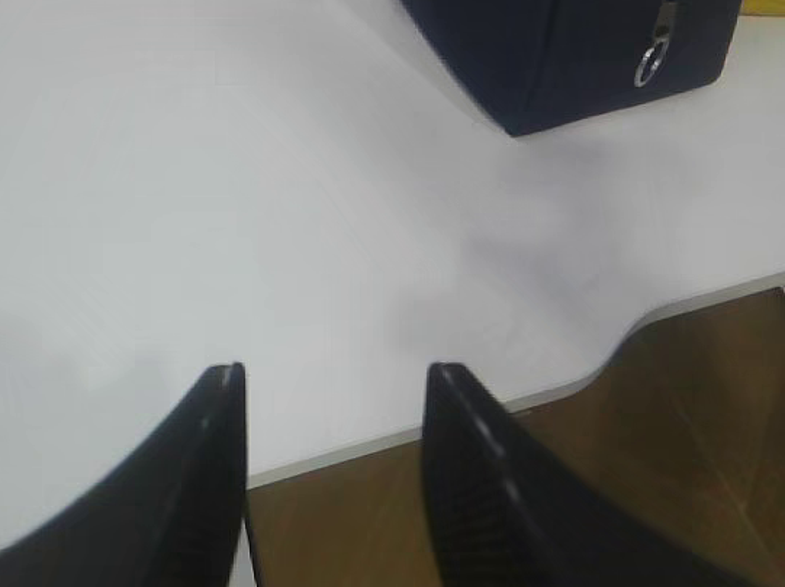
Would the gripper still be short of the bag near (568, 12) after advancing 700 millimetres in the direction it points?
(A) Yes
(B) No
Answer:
B
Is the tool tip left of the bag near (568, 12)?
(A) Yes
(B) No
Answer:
A
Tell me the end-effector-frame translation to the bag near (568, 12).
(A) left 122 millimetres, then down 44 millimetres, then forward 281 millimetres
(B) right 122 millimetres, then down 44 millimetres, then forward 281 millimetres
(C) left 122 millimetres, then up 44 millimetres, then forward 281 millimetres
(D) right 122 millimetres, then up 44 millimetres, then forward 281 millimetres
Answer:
D
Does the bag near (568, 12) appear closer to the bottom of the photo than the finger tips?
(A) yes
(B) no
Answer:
B
